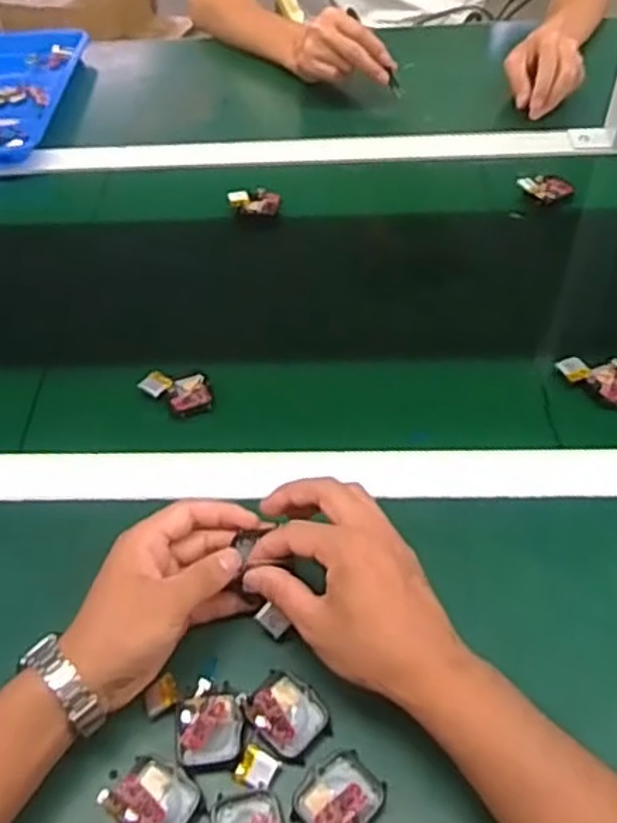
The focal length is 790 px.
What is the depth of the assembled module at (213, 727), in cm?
45.4
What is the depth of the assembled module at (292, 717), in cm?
45.6
